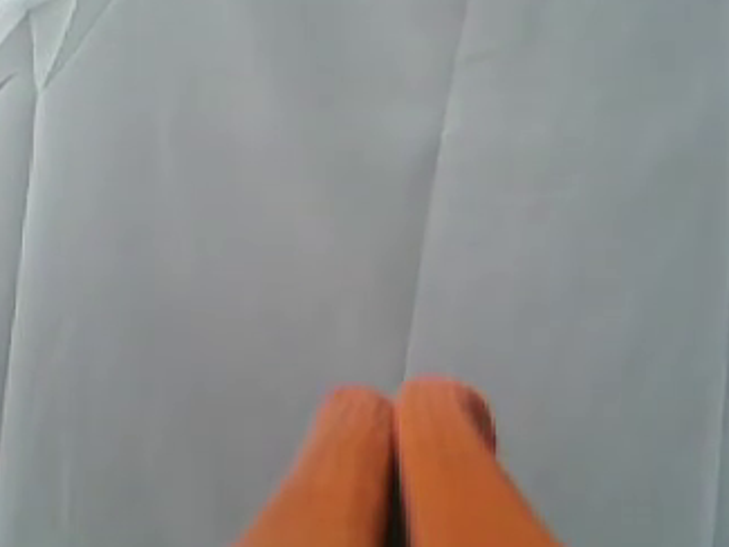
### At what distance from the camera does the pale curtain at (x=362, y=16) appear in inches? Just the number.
24.3

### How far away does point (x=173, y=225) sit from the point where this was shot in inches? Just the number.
26.1

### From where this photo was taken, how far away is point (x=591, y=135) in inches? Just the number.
24.8

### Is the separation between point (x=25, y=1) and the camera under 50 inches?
Yes.

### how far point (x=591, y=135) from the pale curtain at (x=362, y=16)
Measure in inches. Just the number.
5.8

